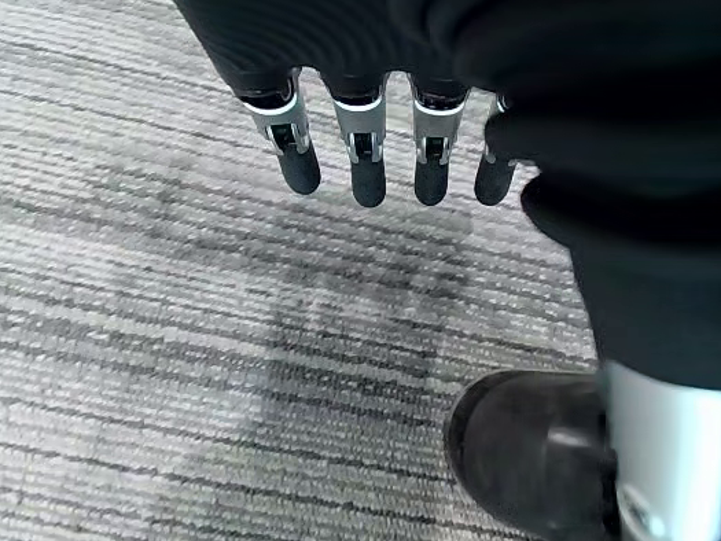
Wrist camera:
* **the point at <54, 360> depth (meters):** 0.201
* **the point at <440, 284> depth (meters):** 0.212
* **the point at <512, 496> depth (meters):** 0.146
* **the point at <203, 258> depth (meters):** 0.213
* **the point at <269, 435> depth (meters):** 0.194
